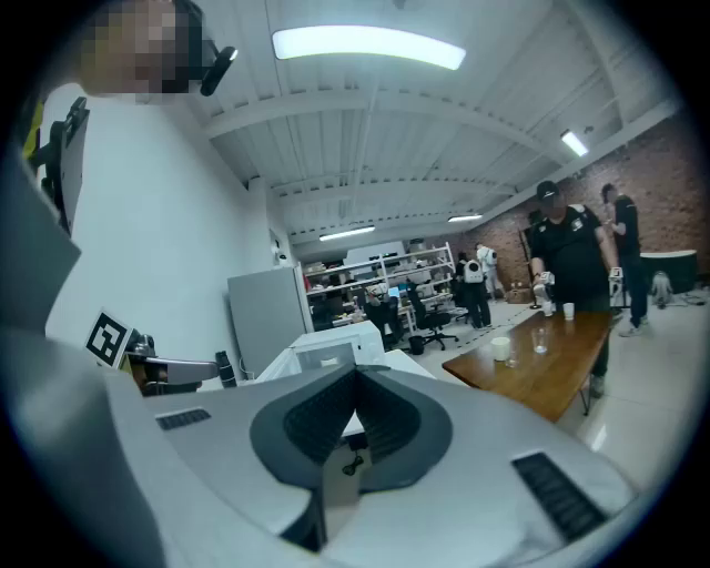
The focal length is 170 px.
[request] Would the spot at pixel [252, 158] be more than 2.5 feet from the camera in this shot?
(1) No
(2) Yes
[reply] (2) Yes
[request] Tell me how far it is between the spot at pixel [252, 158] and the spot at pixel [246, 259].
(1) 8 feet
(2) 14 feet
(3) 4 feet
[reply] (3) 4 feet
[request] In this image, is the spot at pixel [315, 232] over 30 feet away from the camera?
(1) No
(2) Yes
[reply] (1) No
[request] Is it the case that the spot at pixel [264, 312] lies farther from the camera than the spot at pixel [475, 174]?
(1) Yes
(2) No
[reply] (2) No
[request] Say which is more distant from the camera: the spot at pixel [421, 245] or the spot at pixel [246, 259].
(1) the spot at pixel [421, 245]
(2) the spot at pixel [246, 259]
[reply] (1) the spot at pixel [421, 245]
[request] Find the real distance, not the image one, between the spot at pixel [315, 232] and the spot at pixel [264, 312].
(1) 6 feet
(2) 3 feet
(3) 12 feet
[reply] (3) 12 feet
